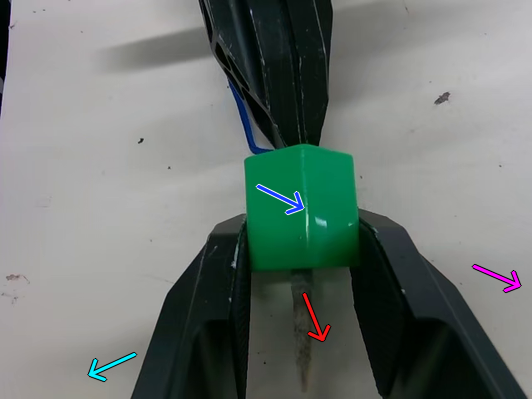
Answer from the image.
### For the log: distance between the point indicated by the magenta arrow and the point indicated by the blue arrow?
0.067 metres

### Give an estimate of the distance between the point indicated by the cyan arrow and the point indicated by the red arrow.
0.063 metres

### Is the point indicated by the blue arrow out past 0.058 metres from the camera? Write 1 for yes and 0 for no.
1

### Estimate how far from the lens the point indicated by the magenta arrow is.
0.088 metres

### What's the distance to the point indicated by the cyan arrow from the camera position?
0.086 metres

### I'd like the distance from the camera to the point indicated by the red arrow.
0.083 metres

